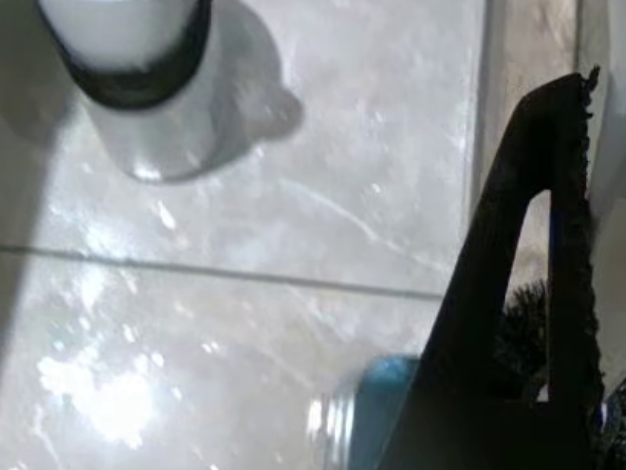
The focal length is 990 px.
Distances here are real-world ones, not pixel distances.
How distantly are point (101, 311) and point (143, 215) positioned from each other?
0.180 feet

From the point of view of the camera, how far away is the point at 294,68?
588 mm

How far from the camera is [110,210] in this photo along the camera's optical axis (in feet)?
1.855

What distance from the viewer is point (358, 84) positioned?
58.9 centimetres

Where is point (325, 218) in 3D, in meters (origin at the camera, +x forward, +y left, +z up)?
(0.572, -0.008, 0.011)

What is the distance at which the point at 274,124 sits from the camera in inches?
22.87

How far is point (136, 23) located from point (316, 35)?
24.5cm

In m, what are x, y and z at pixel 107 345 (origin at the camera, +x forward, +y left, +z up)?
(0.552, 0.103, -0.056)

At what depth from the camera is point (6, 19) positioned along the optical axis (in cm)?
58.1

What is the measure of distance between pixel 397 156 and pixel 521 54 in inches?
3.78

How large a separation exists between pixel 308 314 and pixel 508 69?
178 millimetres

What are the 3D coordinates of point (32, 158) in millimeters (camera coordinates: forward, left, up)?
(567, 145, 43)

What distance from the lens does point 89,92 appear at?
0.431 meters

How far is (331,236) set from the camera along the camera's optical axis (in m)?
0.570

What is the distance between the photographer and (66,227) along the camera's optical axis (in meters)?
0.562

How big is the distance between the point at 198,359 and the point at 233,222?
0.249 feet

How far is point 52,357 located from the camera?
0.549 metres
